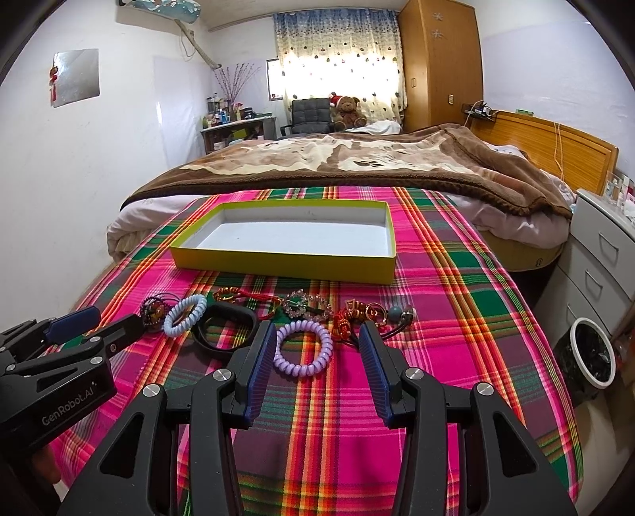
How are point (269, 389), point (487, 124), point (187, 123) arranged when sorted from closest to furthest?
point (269, 389)
point (487, 124)
point (187, 123)

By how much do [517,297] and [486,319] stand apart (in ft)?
0.212

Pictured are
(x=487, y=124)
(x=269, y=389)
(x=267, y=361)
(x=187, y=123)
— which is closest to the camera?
(x=267, y=361)

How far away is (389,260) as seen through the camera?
22.6 centimetres

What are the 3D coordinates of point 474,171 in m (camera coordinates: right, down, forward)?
(0.731, -0.439, 0.895)

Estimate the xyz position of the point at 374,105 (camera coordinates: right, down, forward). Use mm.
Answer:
(635, -1754, 2196)

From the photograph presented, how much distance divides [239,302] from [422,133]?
6.445 ft

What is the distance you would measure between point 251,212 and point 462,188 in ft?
1.793

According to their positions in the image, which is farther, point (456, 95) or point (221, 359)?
point (456, 95)

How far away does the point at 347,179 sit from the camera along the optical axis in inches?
23.93

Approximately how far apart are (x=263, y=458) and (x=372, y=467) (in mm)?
67

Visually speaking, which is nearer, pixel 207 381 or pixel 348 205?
pixel 207 381

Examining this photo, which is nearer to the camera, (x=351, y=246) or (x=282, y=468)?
(x=282, y=468)

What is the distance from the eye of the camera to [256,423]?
13.7cm

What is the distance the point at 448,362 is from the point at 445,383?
0.76 inches

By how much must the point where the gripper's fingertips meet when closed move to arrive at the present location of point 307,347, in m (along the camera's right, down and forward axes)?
(-0.008, 0.029, 0.062)

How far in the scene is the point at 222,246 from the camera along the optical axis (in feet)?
1.082

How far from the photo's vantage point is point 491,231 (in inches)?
22.98

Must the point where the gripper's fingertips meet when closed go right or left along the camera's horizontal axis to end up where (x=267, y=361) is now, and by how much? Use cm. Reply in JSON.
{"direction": "left", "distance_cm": 2.1}

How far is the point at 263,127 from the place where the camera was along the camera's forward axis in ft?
7.284

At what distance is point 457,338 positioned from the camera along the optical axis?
0.180 meters

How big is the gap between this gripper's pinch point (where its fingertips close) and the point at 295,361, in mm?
66

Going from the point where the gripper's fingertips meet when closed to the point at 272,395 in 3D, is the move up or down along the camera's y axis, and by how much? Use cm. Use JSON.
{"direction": "down", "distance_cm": 5.6}

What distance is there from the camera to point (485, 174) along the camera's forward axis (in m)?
0.788

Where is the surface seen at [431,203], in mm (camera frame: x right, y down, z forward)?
(216, -118, 409)

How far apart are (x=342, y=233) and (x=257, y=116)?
2.601 metres

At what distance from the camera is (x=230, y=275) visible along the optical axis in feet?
0.898
